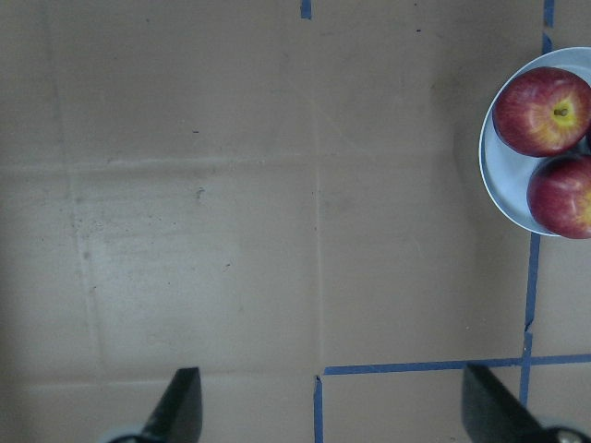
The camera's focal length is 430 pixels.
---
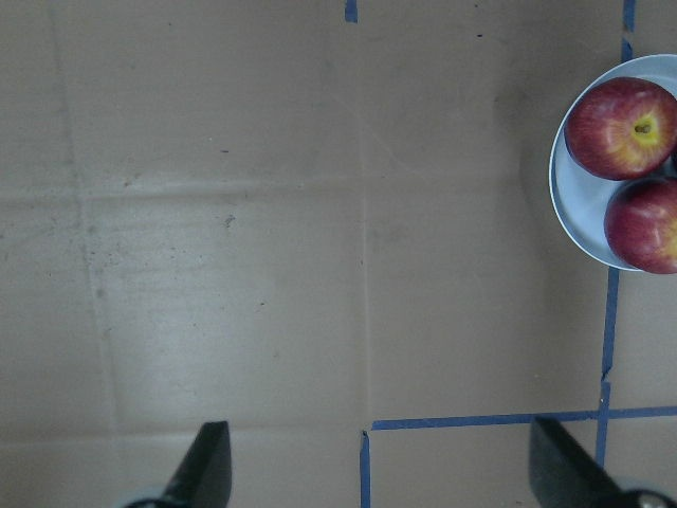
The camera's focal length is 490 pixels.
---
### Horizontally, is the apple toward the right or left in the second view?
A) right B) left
A

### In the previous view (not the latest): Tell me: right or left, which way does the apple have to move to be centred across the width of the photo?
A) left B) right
A

